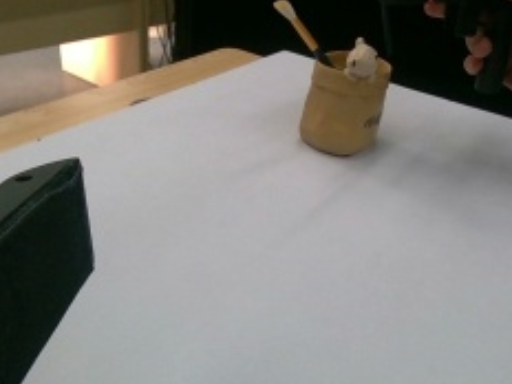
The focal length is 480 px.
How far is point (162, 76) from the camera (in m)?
0.62
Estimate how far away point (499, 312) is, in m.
0.30
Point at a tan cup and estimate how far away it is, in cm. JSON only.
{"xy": [343, 107], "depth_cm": 42.5}
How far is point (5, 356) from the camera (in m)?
0.07
